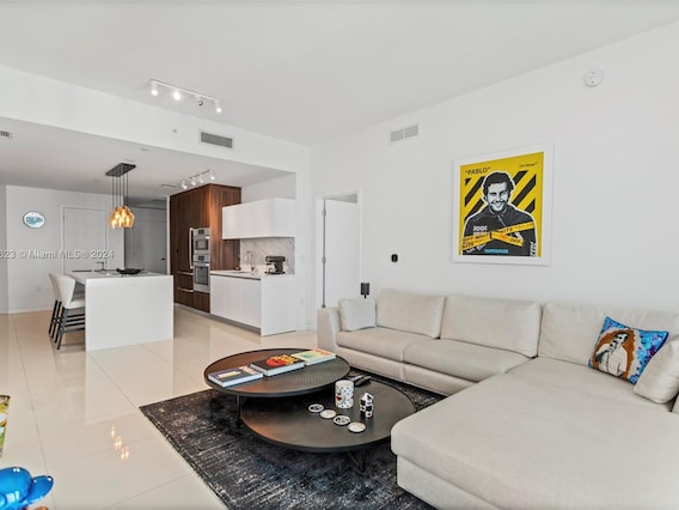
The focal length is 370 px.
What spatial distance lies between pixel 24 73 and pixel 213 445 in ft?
12.1

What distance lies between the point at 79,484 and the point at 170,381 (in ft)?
5.23

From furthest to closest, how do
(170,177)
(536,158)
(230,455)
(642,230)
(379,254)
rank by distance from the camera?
(170,177)
(379,254)
(536,158)
(642,230)
(230,455)

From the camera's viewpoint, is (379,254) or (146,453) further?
(379,254)

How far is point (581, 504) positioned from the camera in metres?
1.29

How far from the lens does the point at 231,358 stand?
10.4ft

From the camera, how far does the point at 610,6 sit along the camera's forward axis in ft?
8.26

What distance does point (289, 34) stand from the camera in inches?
112

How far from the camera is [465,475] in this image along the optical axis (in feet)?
5.10

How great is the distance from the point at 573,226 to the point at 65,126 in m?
4.81

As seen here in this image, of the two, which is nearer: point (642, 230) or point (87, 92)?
point (642, 230)

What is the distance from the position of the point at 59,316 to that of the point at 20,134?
296 centimetres

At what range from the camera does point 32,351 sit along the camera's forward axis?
4.71 m

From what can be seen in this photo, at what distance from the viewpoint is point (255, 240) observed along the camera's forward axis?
6.99 m

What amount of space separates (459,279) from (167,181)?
18.0 feet

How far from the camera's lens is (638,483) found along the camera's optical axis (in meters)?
1.35

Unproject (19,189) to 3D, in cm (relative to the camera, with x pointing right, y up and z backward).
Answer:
(-648, 132, -765)

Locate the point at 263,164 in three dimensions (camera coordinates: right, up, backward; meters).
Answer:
(-1.08, 1.29, -5.36)

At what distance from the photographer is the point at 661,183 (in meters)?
2.73

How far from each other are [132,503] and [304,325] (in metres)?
4.16

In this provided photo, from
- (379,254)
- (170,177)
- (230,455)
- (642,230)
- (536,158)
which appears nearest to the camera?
(230,455)

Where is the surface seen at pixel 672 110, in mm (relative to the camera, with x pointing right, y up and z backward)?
(2414, 1044, -2685)

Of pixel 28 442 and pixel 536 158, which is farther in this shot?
pixel 536 158
